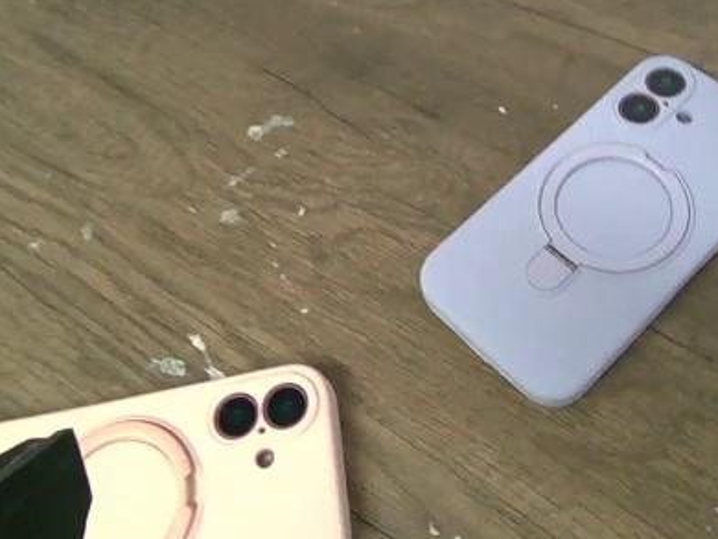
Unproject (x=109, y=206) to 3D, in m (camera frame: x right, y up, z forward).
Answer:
(-0.108, 0.028, 0.326)

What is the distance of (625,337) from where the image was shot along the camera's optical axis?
0.804 feet

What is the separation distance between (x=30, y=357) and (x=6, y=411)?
22mm

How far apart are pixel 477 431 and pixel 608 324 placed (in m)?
0.060

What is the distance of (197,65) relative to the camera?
354 millimetres

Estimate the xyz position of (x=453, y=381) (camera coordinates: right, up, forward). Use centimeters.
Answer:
(3.5, -4.1, 26.3)

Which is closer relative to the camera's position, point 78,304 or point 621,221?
point 621,221

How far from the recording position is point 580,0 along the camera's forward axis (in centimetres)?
32.8

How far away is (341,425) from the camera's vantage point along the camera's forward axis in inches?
10.41

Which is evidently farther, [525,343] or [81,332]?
[81,332]

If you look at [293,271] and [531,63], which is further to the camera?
[531,63]

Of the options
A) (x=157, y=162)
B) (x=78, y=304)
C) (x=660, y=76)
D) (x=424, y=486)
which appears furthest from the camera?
(x=157, y=162)

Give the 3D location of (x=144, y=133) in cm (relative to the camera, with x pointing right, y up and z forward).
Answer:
(-9.9, 6.3, 34.1)

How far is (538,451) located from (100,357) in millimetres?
172

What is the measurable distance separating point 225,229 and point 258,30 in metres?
0.112

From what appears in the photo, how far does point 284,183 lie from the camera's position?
0.314 metres

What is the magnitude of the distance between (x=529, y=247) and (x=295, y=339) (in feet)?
0.315

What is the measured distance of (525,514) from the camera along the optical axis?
0.239 m

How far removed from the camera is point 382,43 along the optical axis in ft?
1.111

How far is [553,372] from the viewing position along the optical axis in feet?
0.805

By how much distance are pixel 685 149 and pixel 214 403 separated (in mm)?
203

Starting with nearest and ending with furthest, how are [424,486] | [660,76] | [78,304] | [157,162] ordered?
[424,486] < [660,76] < [78,304] < [157,162]

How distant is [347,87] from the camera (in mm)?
331
